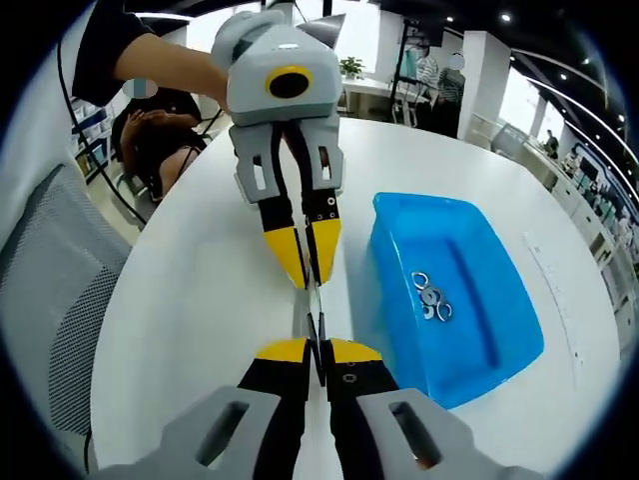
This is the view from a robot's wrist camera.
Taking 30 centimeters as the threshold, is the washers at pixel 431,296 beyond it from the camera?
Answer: no
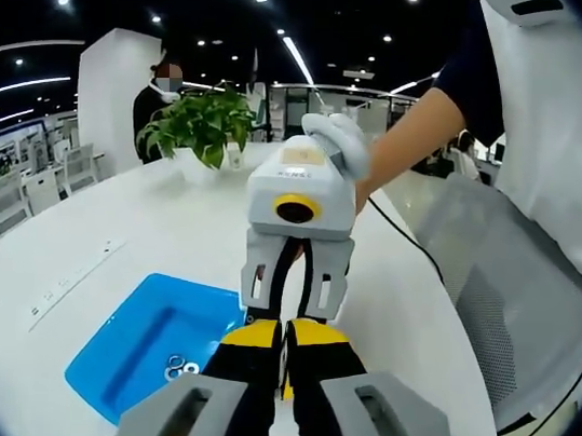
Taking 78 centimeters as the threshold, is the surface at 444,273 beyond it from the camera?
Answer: no
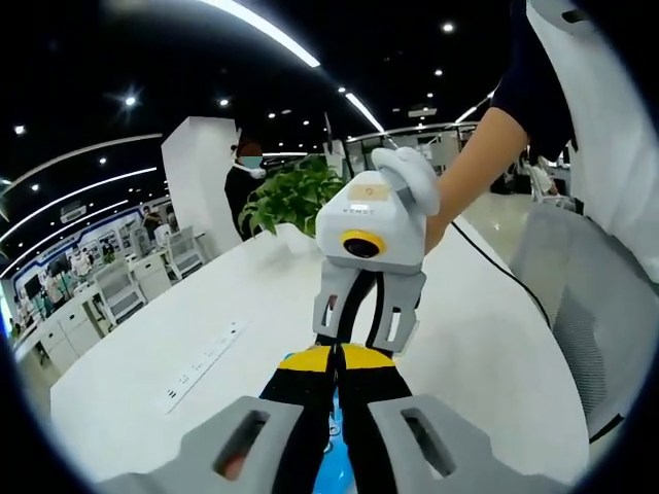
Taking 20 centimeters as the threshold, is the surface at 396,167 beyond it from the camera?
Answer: no
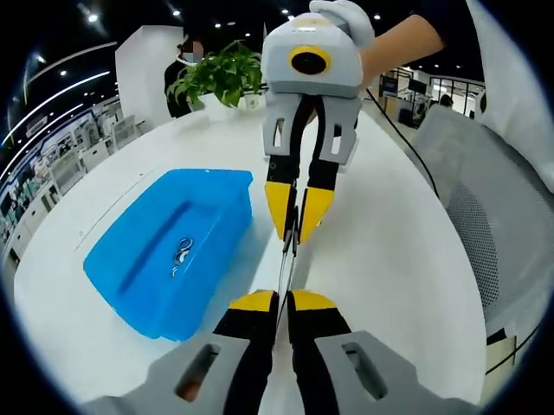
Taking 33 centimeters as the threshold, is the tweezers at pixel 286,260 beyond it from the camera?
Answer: no
